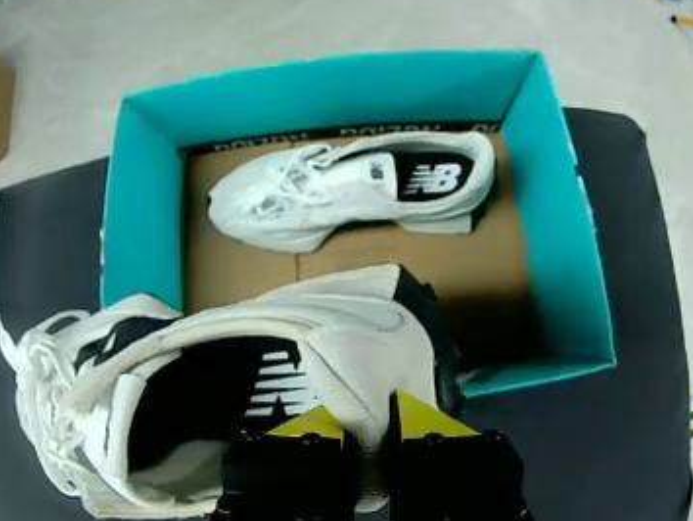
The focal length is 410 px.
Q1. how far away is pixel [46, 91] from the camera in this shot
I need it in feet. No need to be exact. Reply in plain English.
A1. The estimated depth of pixel [46, 91] from the camera is 5ft.

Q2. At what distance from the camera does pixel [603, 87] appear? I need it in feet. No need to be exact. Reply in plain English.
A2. The depth of pixel [603, 87] is 4ft.

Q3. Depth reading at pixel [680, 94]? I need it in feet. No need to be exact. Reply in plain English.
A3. The distance from the camera to pixel [680, 94] comes out to 4ft.

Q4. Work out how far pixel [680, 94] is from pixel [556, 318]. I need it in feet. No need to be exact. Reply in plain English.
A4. A string stretched from pixel [680, 94] to pixel [556, 318] would measure 6ft.

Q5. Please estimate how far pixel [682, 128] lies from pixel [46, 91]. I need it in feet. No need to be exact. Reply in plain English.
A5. The real-world distance between pixel [682, 128] and pixel [46, 91] is approximately 9ft.

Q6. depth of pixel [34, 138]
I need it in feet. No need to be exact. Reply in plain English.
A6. The distance from the camera to pixel [34, 138] comes out to 5ft.

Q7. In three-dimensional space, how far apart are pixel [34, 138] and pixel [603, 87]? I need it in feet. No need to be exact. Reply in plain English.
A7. The straight-line distance between pixel [34, 138] and pixel [603, 87] is 8ft.

